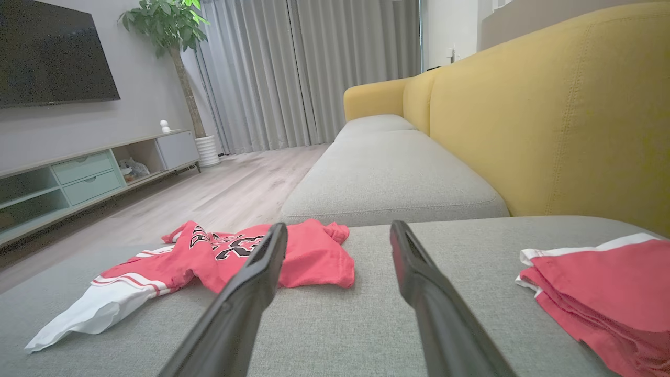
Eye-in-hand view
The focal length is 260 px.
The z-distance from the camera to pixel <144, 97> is 2.621 m.
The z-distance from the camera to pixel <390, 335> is 0.222 m.
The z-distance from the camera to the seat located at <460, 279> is 0.276 m.
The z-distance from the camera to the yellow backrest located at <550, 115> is 0.460 m.
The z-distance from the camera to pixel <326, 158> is 1.031 m.
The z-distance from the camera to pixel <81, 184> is 1.727 m.
